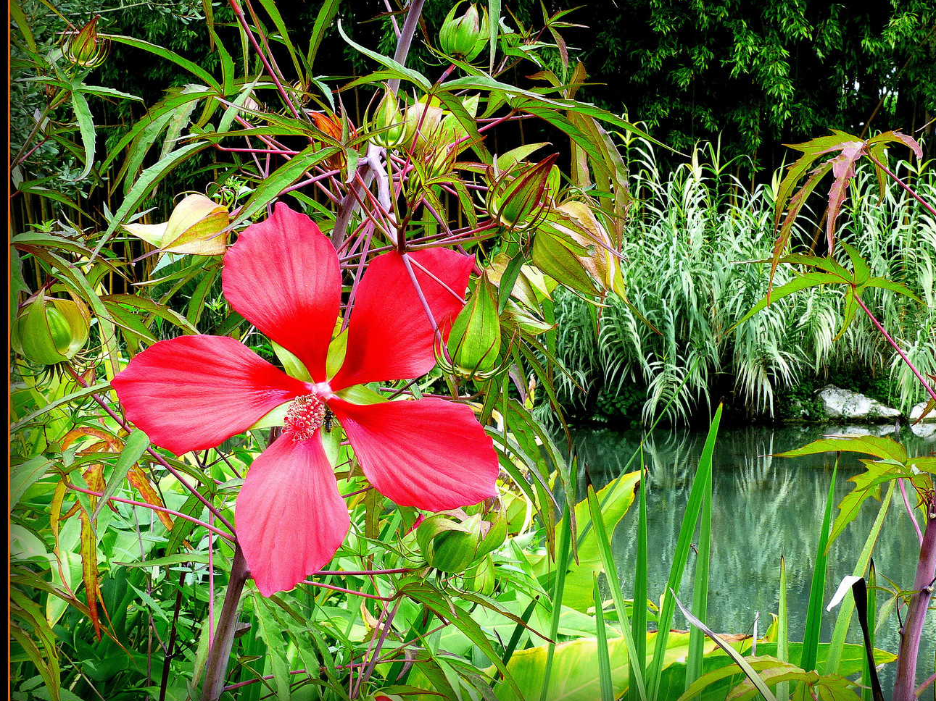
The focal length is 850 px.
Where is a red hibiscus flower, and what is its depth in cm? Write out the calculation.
Pixel: (252, 387)
Edge pixels: (230, 250), (402, 505)
Size in the image = √((402 − 230)² + (505 − 250)²) = 308 px
Real size ≈ 13.1 cm
Depth = focal length × real size ÷ size in the image = 850 × 13.1 ÷ 308 = 36.2 cm
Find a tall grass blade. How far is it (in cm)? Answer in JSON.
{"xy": [681, 555], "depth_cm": 58.2}
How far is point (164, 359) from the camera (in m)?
0.351
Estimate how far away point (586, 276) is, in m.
0.381
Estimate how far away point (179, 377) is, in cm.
35.4
